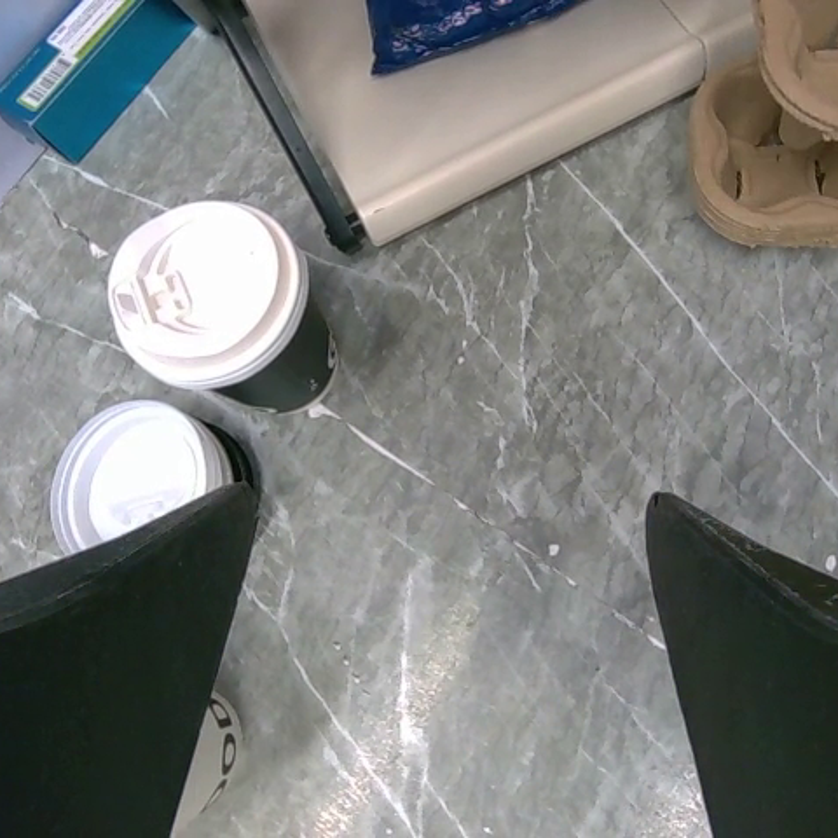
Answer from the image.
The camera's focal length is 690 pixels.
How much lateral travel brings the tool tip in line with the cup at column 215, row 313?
left: 11.0 cm
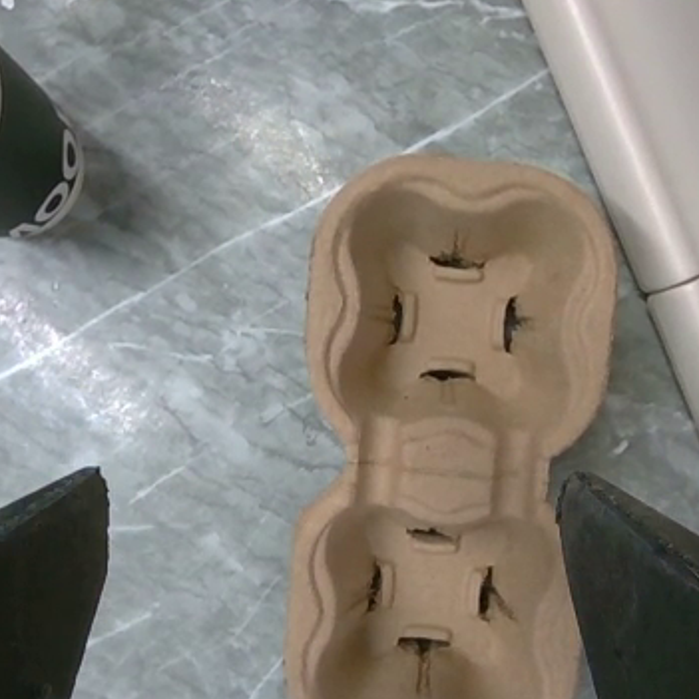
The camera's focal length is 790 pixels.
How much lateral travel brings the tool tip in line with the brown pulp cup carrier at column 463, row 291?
right: 4.4 cm
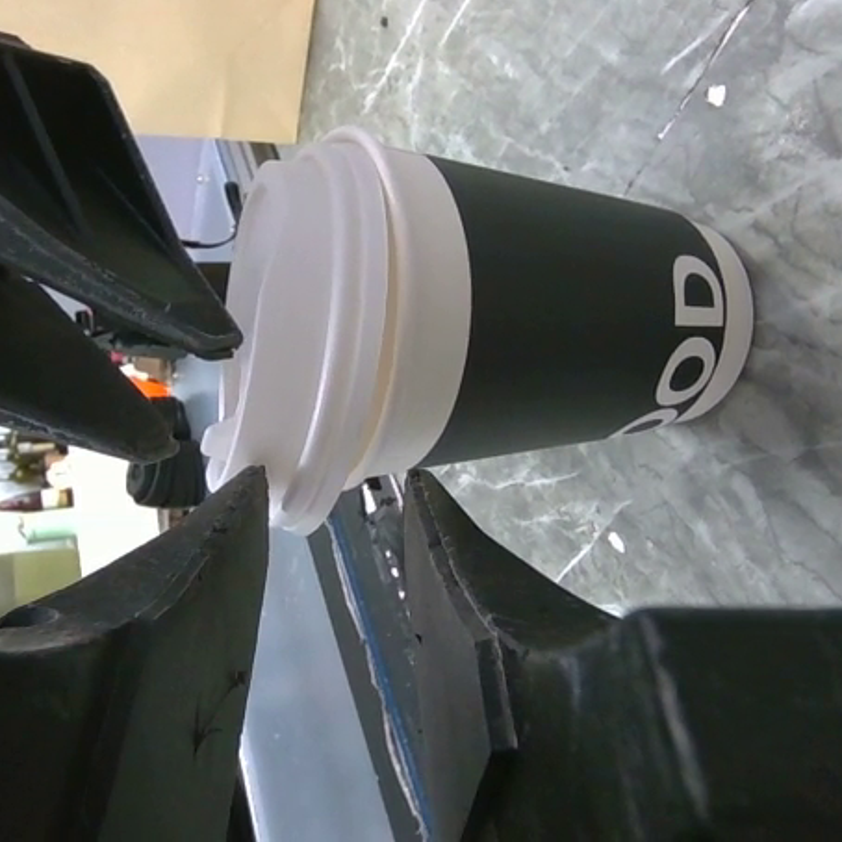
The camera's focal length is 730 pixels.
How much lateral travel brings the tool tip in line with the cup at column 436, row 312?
right: 1.9 cm
